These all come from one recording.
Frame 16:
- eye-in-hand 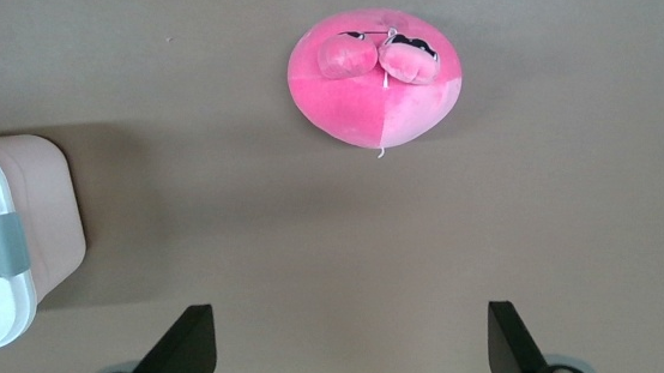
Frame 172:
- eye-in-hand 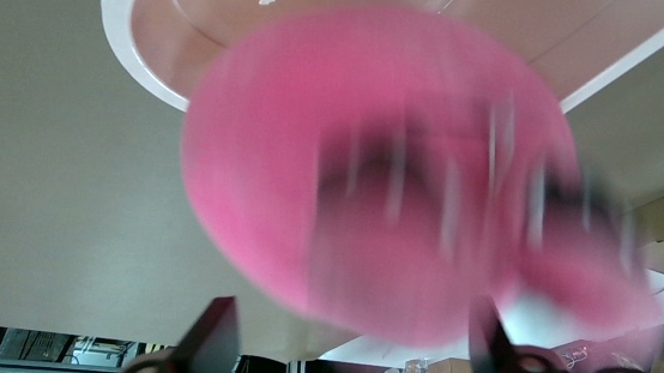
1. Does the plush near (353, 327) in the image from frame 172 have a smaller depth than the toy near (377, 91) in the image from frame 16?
Yep
